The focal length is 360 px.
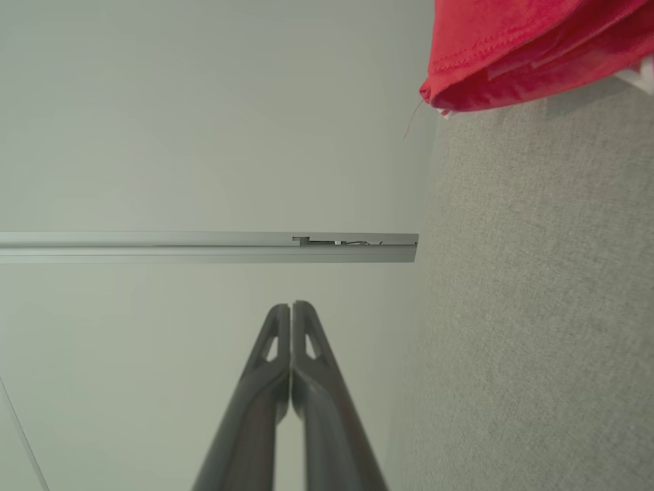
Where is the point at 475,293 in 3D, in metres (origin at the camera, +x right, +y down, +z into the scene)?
(0.100, 0.034, 0.254)

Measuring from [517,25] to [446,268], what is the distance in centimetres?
18.2

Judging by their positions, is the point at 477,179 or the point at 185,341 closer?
the point at 477,179

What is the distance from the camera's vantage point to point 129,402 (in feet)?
2.703

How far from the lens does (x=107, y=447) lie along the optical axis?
0.864 meters

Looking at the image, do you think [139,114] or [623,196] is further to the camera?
[139,114]

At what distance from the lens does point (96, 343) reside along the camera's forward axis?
770 millimetres

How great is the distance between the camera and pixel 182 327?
771mm

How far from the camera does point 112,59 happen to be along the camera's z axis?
0.604 metres

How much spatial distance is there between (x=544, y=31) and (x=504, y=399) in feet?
0.594

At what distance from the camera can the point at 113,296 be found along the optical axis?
73.9 centimetres

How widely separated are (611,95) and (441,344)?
20.1 cm

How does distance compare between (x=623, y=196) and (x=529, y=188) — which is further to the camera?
(x=529, y=188)

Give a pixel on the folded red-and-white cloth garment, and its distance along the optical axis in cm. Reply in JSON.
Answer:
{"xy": [511, 48], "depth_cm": 15.8}

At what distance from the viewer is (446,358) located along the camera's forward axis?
29.0cm

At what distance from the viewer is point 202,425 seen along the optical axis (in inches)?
33.62

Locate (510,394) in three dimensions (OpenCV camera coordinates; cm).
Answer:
(10.3, 8.4, 20.5)

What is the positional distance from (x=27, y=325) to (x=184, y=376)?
1.267ft
